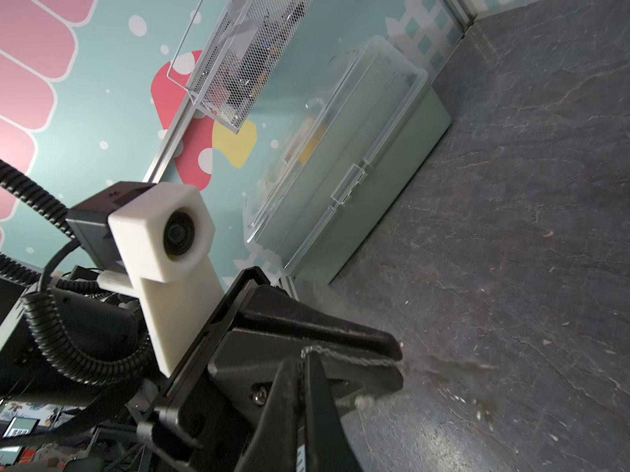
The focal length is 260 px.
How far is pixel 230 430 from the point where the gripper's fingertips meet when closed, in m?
0.065

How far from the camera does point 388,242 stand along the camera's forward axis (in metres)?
0.513

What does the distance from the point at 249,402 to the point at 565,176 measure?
0.410 metres

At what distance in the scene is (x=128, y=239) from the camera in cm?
9.6

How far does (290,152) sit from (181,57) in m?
0.297

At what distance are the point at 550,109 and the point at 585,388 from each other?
1.065 feet

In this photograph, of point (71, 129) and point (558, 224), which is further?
point (71, 129)

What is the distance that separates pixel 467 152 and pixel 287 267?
370 mm

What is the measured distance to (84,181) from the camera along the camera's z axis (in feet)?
1.833

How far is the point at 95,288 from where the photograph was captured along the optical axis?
5.65 inches

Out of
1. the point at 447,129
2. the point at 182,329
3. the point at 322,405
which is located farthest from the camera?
the point at 447,129

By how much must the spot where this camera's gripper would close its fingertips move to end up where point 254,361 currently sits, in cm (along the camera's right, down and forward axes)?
(-2.2, 0.4, 2.2)

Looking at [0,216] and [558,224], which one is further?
[0,216]

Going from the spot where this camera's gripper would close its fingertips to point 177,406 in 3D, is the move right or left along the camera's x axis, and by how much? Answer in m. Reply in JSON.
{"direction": "left", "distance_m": 0.054}

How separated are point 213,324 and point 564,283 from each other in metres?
0.346

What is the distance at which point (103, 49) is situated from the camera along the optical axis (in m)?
0.482

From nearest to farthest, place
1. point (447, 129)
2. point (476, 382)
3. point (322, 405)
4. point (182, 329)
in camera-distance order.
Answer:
point (322, 405), point (182, 329), point (476, 382), point (447, 129)

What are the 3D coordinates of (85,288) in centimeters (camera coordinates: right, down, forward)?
(-12.8, 2.7, 14.0)

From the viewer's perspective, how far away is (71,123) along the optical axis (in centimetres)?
51.1

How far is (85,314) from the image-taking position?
0.444ft

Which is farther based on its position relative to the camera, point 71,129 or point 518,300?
point 71,129

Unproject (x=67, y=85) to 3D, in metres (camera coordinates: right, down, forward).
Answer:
(-0.493, -0.280, 0.487)

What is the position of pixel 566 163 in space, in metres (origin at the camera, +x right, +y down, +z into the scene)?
(0.300, -0.082, 0.336)

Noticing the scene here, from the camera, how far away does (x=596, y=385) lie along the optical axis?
247 millimetres

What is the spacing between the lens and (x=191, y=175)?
610 millimetres

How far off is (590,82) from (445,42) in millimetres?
410

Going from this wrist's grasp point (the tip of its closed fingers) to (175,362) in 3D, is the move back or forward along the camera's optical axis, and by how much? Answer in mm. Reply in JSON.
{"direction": "forward", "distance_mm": 30}
